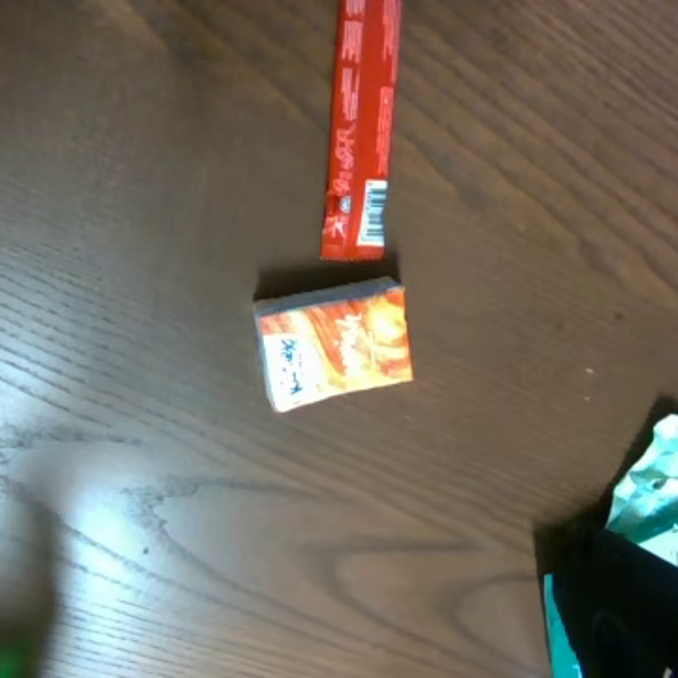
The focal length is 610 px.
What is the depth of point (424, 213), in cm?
31.8
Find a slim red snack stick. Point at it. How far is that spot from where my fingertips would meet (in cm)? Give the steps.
Where the fingertips would meet: at (250, 555), depth: about 9.5 cm
Slim red snack stick: at (368, 34), depth: about 28.1 cm
Ahead = object depth - fingertip depth = 28.1 - 9.5 = 18.6 cm
Right of the fingertips: about 5.2 cm
Down from the fingertips: about -17.4 cm
Total distance = sqrt(ahead^2 + right^2 + down^2) = sqrt(18.6^2 + 5.2^2 + (-17.4)^2) = 26.0 cm
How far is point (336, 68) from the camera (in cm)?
28.7
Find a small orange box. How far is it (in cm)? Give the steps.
Location: (334, 330)
Opposite edges: (262, 358), (406, 330)
Apparent size = sqrt((406 - 262)^2 + (358 - 330)^2) = 147 px
Real size: about 7.3 cm
Depth = focal length * real size / apparent size = 610 * 7.3 / 147 = 30.3 cm
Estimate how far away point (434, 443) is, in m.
0.36
